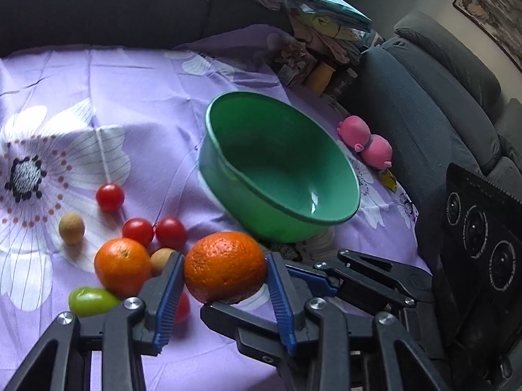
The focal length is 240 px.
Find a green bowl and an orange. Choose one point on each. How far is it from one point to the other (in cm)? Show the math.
Green bowl: pixel (272, 166), depth ≈ 34.0 cm
Orange: pixel (225, 266), depth ≈ 10.3 cm
Gap in the image plane ≈ 10.2 cm
Depth gap = 34.0 − 10.3 = 23.7 cm
Distance = √(gap in the image plane² + depth gap²) = √(10.2² + 23.7²) = 25.8 cm
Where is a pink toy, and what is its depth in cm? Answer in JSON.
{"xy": [374, 149], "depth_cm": 53.2}
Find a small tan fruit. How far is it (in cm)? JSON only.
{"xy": [71, 228], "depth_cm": 16.7}
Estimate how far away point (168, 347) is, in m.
0.153
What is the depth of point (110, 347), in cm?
5.3
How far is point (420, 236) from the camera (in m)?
0.502
